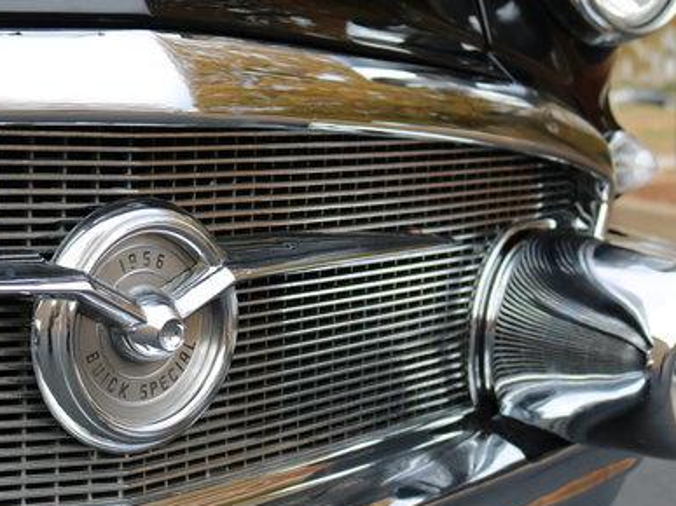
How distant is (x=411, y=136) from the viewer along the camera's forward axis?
1628 millimetres

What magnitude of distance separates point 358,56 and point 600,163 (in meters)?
0.47

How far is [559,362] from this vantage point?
6.01ft

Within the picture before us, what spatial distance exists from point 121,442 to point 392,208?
493mm

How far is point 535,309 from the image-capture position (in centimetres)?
183

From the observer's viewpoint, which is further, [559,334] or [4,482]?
[559,334]

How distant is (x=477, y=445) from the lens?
1797mm

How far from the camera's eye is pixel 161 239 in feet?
4.68

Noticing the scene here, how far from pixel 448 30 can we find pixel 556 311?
382 mm

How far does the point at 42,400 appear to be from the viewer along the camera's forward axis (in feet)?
4.55

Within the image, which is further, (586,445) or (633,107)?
(633,107)

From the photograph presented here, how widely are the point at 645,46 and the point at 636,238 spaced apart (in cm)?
1419

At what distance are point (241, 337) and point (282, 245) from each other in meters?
0.11

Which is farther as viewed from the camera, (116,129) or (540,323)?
(540,323)

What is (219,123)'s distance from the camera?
1379mm

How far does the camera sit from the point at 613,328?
1.80 metres

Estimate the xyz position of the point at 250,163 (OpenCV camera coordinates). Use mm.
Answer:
(-93, -96, 1540)

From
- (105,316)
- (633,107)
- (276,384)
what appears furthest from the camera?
(633,107)

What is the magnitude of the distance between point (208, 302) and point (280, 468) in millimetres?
267

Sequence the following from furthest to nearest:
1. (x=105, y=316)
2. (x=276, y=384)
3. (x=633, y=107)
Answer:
(x=633, y=107) → (x=276, y=384) → (x=105, y=316)

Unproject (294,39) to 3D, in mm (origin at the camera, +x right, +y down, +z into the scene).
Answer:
(-47, -233, 1575)

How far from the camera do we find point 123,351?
1393 mm

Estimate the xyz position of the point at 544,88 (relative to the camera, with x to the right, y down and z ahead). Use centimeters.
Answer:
(28, -22, 195)
